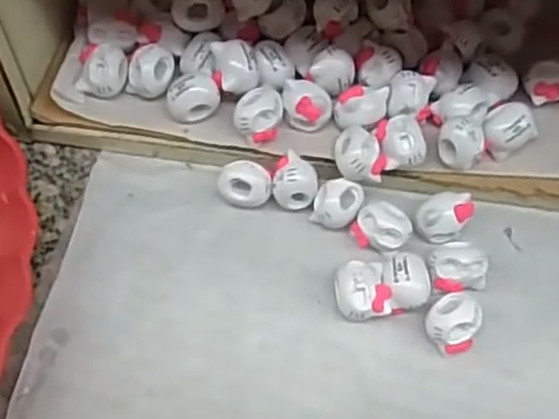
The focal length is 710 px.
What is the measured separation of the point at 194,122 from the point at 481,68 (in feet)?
0.47

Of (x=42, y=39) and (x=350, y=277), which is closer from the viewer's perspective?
(x=350, y=277)

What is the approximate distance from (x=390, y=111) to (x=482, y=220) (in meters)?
0.07

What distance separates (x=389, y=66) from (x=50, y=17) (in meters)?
0.17

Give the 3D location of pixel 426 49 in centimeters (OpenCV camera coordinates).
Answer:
(7.4, -8.1, 36.1)

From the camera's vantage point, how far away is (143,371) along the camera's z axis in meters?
0.30

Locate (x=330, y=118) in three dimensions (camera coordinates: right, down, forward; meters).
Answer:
(0.025, -0.043, 0.341)

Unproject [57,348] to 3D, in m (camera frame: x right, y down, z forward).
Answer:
(-0.095, 0.060, 0.301)

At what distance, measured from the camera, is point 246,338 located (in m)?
0.31

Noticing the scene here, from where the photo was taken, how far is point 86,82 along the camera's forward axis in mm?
338

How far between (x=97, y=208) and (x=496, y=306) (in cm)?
18.9

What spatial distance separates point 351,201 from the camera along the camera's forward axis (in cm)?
32.9

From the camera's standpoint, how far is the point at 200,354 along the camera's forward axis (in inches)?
11.92

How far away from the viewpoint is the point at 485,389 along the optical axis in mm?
306

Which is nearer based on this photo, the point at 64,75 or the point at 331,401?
the point at 331,401

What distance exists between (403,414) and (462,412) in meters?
0.03

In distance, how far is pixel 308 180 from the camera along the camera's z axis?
12.82 inches

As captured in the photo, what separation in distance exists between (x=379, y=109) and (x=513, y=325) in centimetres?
11.6

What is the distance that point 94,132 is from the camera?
344 millimetres

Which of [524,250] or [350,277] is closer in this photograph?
[350,277]

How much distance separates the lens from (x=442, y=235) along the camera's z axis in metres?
0.33
